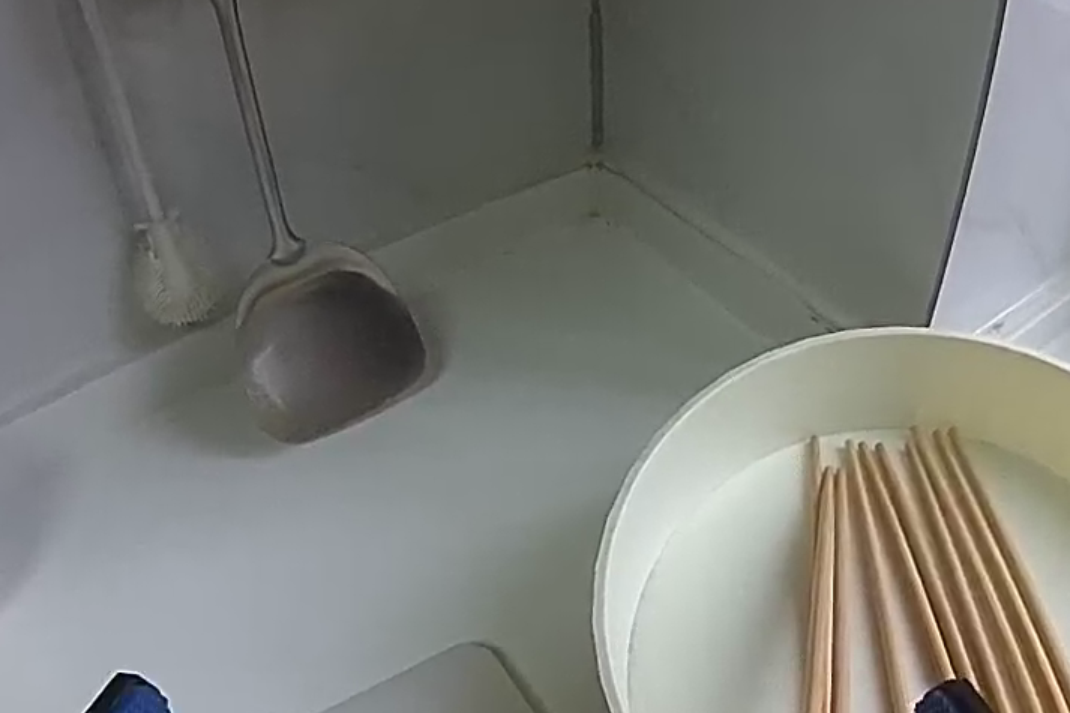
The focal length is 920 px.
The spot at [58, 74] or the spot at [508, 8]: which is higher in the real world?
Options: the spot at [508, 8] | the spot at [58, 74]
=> the spot at [58, 74]
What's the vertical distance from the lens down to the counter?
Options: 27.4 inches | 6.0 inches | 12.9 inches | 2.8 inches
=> 12.9 inches
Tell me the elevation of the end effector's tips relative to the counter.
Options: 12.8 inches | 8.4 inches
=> 8.4 inches
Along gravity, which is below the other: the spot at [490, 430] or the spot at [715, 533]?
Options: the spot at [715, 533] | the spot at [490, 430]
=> the spot at [490, 430]
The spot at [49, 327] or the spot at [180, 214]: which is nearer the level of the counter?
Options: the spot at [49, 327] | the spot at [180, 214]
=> the spot at [49, 327]
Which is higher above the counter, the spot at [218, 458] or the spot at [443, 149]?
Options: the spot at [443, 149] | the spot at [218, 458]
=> the spot at [443, 149]
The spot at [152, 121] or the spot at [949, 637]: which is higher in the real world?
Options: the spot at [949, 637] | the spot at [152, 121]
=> the spot at [152, 121]
